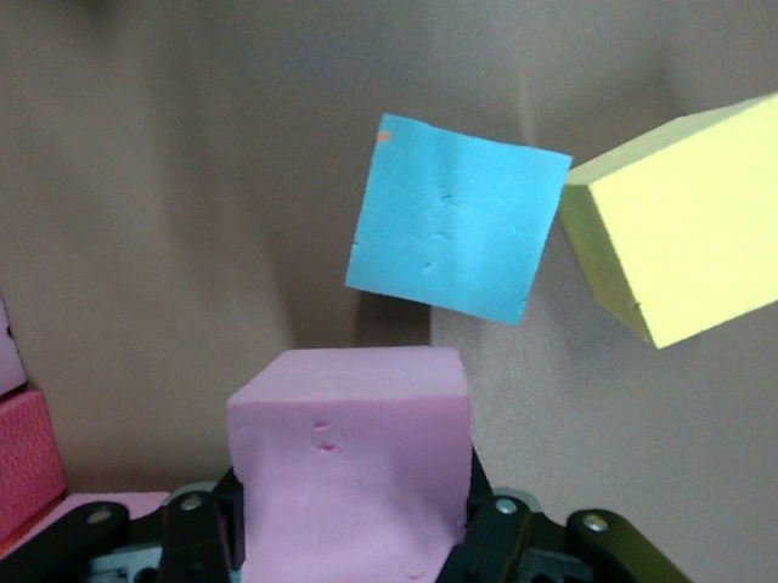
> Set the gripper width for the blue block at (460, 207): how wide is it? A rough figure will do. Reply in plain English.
I'd say 60 millimetres.
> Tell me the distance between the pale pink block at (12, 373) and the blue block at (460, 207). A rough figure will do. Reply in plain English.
I get 244 millimetres.
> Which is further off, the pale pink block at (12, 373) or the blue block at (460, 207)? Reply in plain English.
I'd go with the pale pink block.
